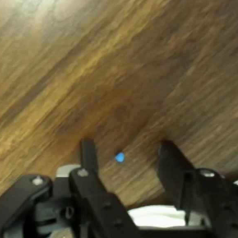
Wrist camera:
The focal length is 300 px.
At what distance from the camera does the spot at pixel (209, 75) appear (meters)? 0.168 meters.
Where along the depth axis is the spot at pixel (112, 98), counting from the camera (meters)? 0.165 meters.
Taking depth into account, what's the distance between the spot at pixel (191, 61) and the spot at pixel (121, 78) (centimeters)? 3.7 centimeters.
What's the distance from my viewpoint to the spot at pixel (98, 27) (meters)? 0.155 meters.
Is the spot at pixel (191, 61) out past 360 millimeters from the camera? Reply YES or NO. NO.
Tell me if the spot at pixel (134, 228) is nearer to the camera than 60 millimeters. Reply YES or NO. NO.
